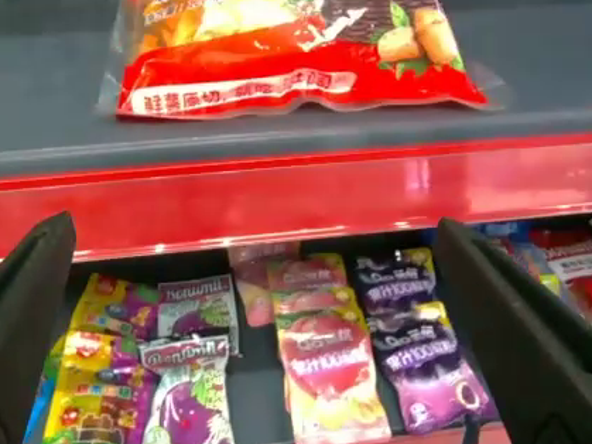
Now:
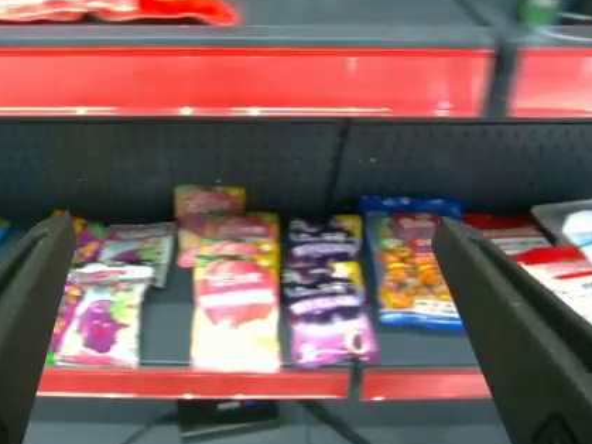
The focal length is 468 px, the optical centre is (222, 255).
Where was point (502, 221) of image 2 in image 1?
[562, 236]
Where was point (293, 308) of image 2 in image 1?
[389, 363]
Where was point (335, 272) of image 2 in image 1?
[420, 314]
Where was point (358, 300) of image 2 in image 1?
[452, 345]
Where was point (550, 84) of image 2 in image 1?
out of view
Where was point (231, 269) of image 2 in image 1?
[316, 328]
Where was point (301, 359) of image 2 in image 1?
[415, 423]
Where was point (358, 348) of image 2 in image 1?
[470, 402]
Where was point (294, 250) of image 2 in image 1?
[370, 294]
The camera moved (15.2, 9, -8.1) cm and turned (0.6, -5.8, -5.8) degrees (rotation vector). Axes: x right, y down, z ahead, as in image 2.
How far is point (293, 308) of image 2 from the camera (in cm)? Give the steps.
In image 1: (389, 363)
Lens distortion: small
With the camera's turn undone = (389, 363) rotated by (-0.6, 5.8, 5.8) degrees = (432, 392)
Disparity in x = 432 - 293 = 139 px
Pixels from centre = 432 - 222 = 210 px
Depth = (focal length * move right - pixels from centre * move ahead) / disparity = (468 * 15.2 - 210 * (-8.1)) / 139 = (7113.6 - (-1701)) / 139 = 8814.6 / 139 = 63.4 cm
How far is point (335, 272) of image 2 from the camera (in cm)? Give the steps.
In image 1: (420, 314)
Lens distortion: small
With the camera's turn undone = (420, 314) rotated by (-0.6, 5.8, 5.8) degrees = (471, 345)
Disparity in x = 471 - 335 = 136 px
Pixels from centre = 471 - 222 = 249 px
Depth = (focal length * move right - pixels from centre * move ahead) / disparity = (468 * 15.2 - 249 * (-8.1)) / 136 = (7113.6 - (-2016.9)) / 136 = 9130.5 / 136 = 67.1 cm
